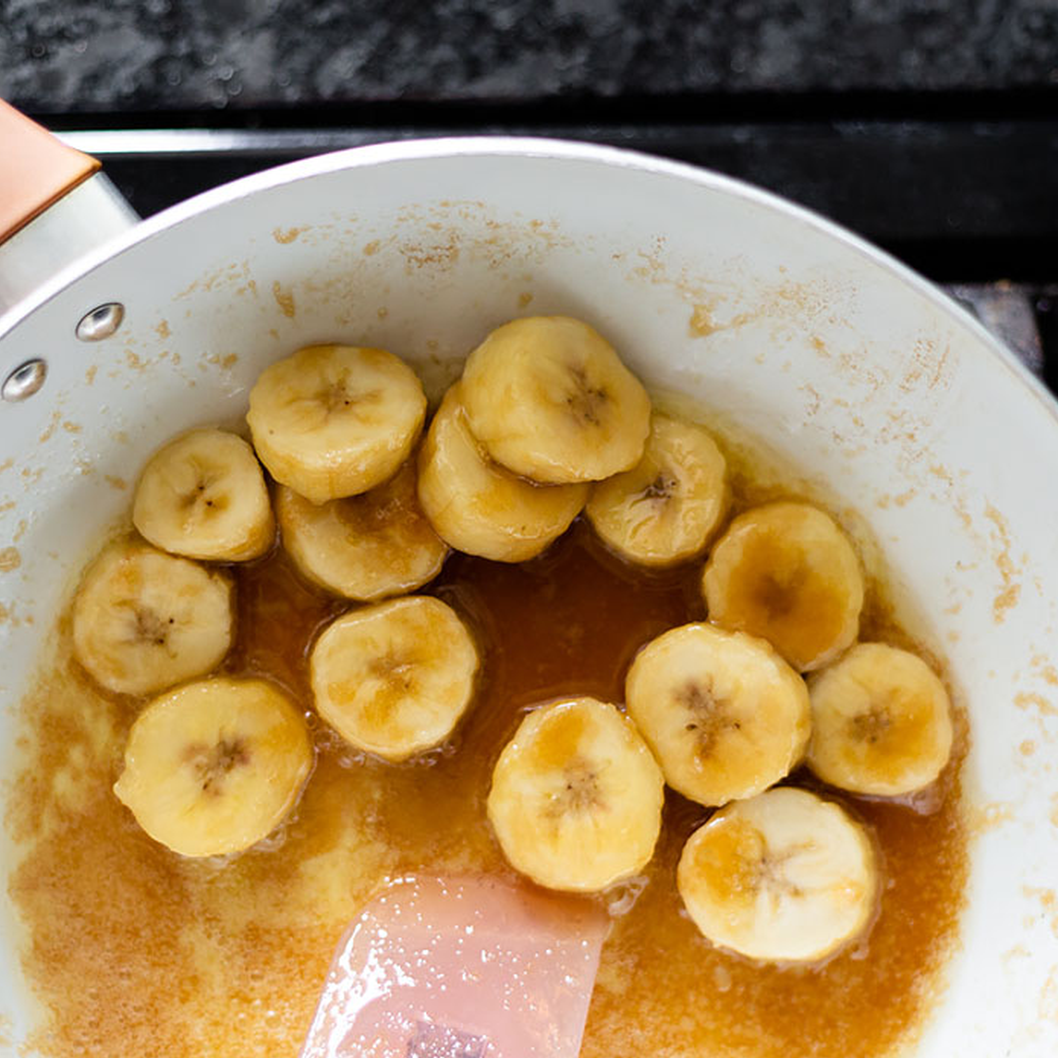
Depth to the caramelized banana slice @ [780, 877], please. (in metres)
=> 0.291
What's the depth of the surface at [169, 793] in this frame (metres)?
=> 0.289
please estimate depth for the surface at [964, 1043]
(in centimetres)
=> 29.7
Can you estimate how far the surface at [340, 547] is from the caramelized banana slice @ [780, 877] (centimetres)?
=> 8.4
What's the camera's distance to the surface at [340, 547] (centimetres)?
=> 28.9
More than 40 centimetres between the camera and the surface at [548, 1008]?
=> no
